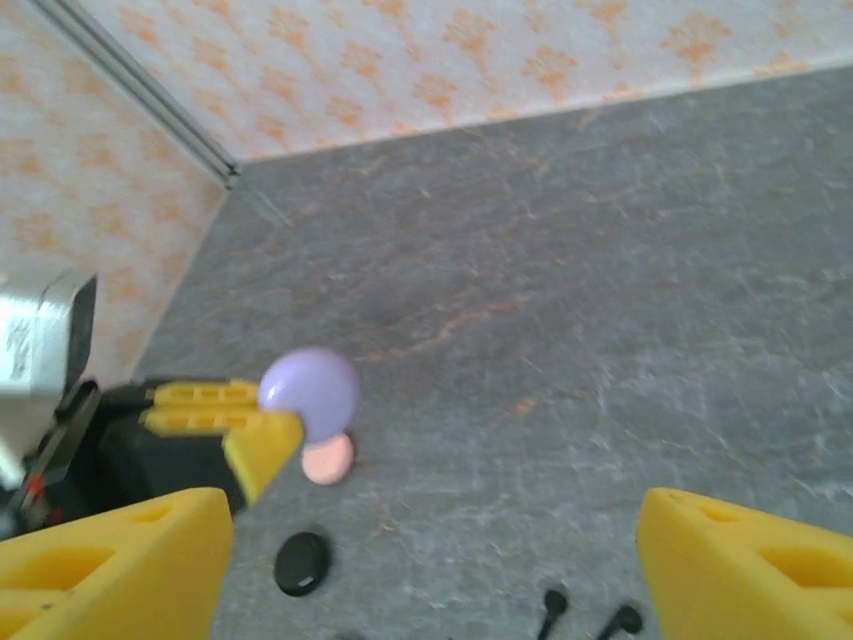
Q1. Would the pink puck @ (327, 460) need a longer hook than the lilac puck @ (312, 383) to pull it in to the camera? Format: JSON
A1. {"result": "yes"}

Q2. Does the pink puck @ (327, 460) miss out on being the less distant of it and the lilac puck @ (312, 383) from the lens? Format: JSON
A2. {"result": "yes"}

